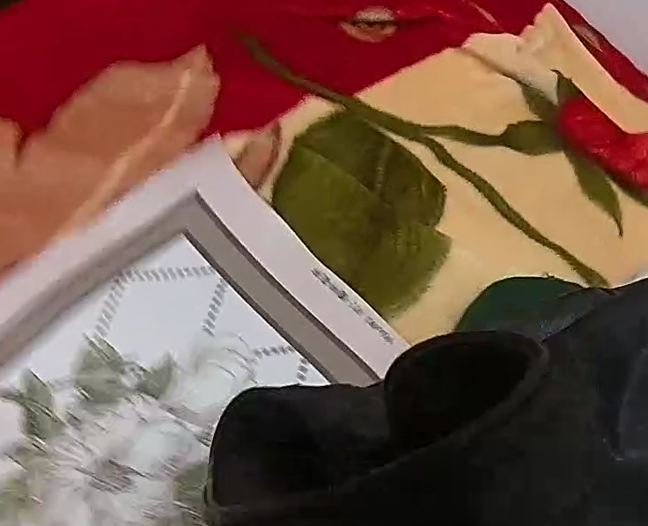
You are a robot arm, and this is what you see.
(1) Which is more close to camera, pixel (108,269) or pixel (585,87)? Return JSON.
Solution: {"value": "pixel (108,269)"}
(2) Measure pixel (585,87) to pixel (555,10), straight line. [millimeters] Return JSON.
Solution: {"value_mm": 148}
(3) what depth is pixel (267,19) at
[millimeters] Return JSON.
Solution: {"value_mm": 457}
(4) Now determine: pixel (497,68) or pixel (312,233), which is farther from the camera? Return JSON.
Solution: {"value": "pixel (497,68)"}
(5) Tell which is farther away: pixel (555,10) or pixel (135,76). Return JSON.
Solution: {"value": "pixel (555,10)"}
